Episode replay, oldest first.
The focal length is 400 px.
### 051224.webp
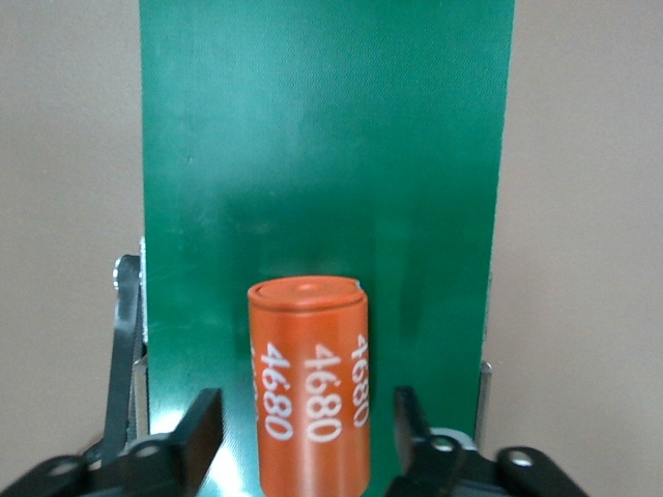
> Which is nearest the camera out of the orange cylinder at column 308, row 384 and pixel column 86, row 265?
orange cylinder at column 308, row 384
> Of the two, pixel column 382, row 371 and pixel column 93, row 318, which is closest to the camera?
pixel column 382, row 371
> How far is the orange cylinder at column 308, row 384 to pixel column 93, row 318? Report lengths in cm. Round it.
17
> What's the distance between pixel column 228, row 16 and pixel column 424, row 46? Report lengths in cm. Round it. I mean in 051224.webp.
8
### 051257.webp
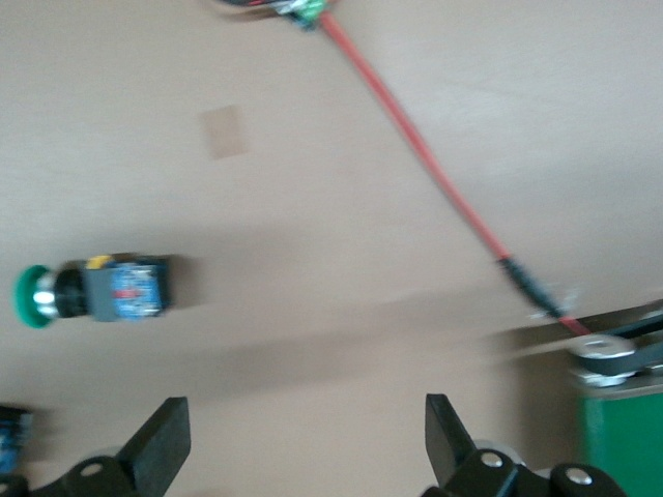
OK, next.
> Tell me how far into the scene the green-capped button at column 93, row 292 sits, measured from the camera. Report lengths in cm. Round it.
23
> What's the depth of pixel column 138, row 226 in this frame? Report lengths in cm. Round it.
26
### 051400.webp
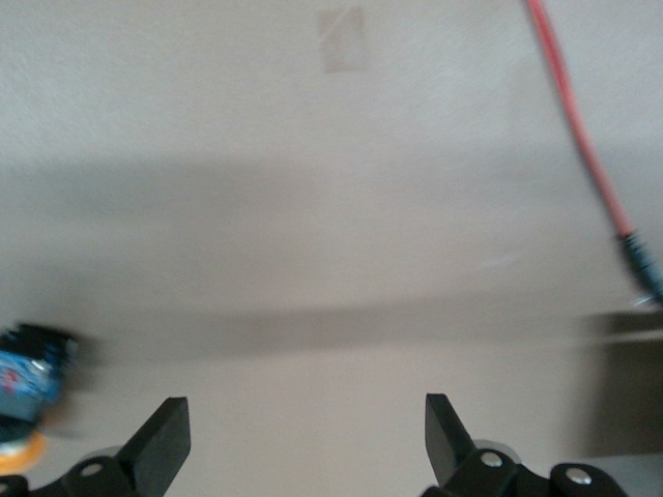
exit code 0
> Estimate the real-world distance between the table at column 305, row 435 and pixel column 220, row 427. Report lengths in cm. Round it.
6
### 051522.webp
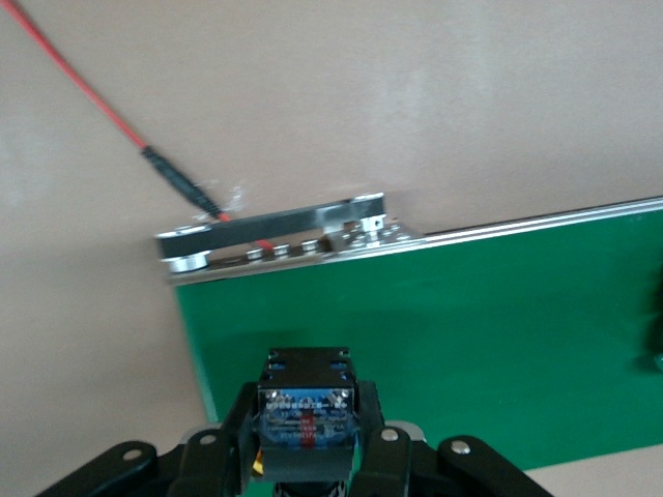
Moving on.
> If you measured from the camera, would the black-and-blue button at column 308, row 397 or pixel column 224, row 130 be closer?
black-and-blue button at column 308, row 397
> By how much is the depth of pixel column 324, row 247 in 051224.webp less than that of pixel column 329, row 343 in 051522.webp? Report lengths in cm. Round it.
4
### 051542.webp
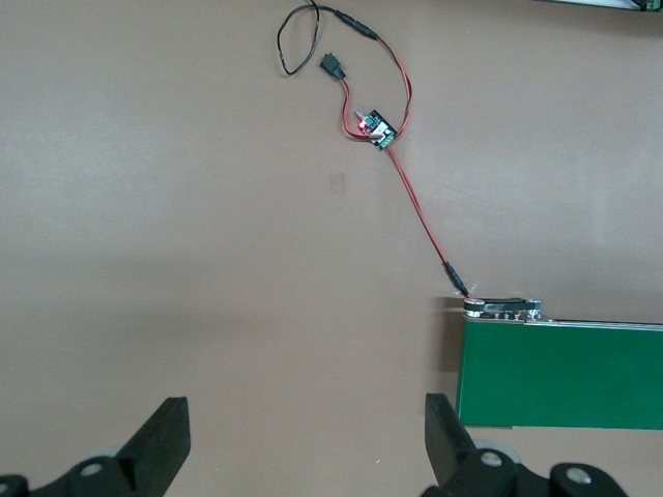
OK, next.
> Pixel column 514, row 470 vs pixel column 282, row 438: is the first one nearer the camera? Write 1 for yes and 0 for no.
1
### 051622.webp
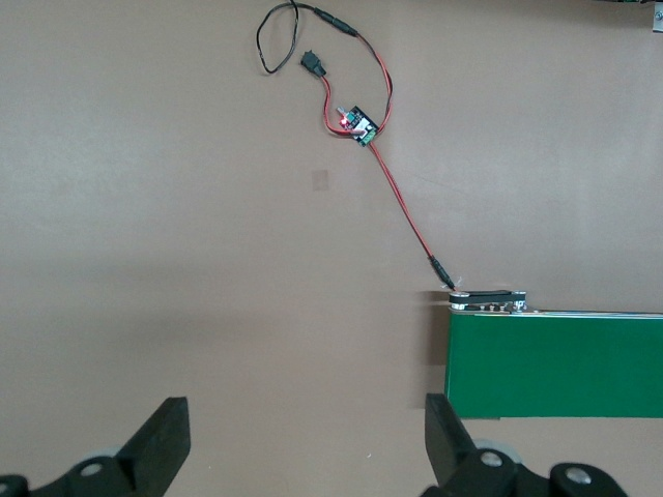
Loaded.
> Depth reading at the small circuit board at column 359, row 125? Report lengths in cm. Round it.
57
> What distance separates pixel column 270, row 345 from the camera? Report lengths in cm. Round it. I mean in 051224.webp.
14
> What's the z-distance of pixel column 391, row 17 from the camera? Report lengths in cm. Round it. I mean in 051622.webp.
57
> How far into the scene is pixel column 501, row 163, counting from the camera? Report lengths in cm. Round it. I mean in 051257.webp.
26
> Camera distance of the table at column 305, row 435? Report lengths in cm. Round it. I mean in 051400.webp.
27
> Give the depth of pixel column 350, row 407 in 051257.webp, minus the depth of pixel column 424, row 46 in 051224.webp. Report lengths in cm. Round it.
13
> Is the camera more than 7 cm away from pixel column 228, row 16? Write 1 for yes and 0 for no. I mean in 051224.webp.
1
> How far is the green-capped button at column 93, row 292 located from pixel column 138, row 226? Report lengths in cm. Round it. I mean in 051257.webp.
5
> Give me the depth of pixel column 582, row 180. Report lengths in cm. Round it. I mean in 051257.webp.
27
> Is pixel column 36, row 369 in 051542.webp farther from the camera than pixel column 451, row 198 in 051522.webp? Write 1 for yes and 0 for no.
1
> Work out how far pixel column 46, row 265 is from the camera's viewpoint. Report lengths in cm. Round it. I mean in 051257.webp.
26
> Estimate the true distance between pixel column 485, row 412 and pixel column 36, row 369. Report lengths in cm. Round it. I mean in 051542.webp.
66
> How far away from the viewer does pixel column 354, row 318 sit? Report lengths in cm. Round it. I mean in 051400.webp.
25
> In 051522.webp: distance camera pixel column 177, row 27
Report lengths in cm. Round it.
23
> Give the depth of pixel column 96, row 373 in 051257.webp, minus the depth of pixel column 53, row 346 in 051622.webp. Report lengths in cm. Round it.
-32
